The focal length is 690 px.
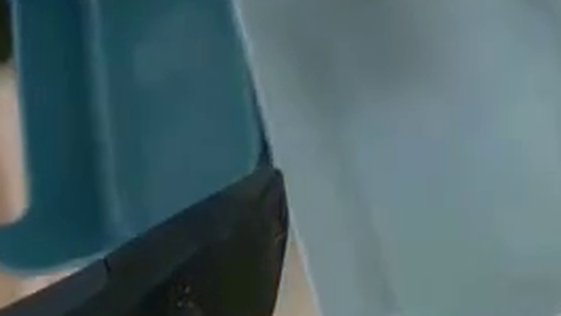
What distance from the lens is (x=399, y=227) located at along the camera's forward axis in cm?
34.1

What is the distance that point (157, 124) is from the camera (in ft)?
1.35

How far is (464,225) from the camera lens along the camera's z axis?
0.33m

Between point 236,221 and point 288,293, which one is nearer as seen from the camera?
point 236,221

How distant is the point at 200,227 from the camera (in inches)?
3.50

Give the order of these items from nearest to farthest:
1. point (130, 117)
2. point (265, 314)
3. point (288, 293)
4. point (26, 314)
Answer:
point (26, 314) < point (265, 314) < point (288, 293) < point (130, 117)

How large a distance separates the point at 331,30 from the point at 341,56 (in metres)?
0.01

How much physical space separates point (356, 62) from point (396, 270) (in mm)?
110

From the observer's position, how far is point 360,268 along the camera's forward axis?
337 millimetres

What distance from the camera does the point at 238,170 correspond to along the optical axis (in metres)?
0.38

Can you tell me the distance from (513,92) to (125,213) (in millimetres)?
221

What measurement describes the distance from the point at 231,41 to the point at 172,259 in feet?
1.08

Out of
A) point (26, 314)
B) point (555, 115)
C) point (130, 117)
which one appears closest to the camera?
point (26, 314)

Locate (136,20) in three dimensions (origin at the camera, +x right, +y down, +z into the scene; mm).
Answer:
(-84, -83, 431)

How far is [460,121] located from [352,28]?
0.264 ft

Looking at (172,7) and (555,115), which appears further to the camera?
(172,7)

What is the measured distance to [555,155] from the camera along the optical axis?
1.024 feet

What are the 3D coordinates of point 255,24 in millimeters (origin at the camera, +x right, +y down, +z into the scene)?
(-11, -60, 316)

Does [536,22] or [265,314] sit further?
[536,22]

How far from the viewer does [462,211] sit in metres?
0.33

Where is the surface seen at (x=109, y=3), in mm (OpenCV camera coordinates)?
(-102, -95, 442)

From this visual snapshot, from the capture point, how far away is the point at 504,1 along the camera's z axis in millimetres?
335

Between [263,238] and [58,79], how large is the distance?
0.34 meters
